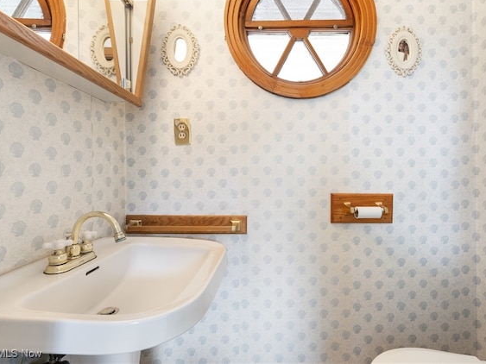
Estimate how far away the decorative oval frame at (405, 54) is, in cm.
115.8
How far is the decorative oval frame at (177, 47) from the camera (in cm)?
115.4
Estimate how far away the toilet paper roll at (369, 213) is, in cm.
110.8
